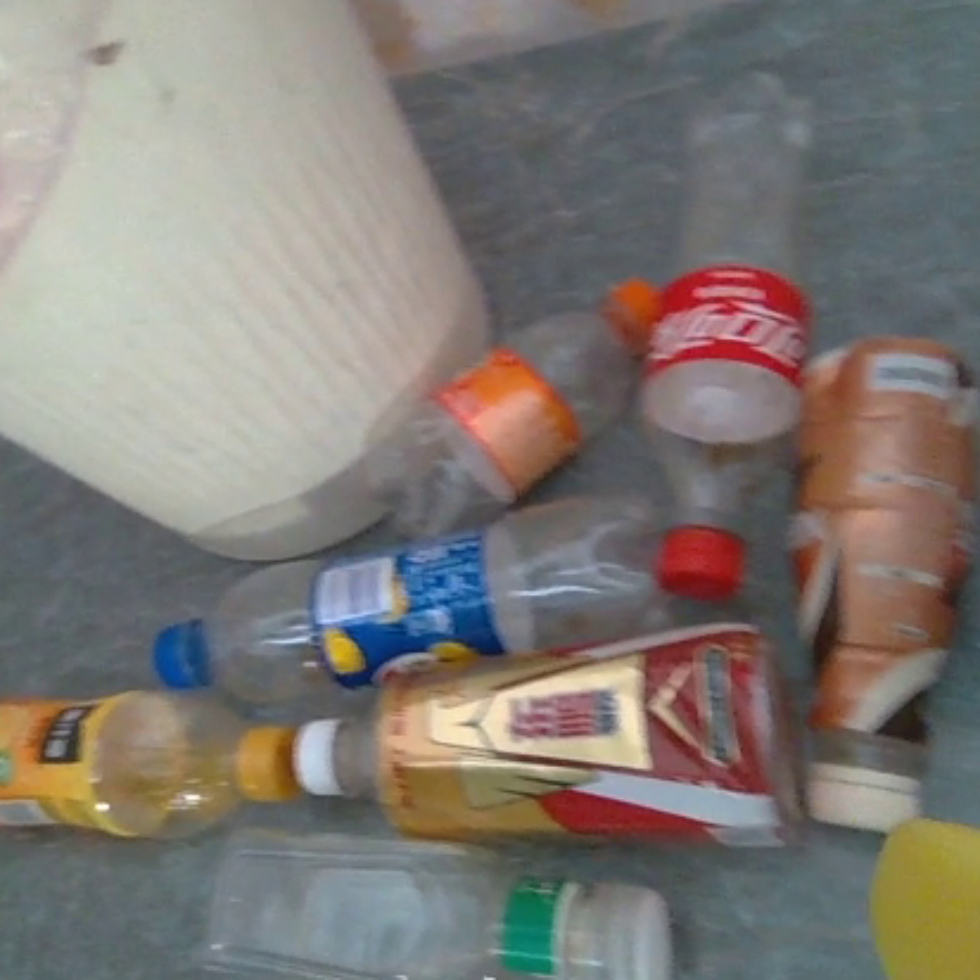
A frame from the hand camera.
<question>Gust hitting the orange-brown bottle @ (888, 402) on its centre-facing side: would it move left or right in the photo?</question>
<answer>Right.</answer>
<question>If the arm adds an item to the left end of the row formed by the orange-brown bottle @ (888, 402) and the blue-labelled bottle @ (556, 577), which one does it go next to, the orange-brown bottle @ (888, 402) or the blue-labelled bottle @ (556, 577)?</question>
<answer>The blue-labelled bottle.</answer>
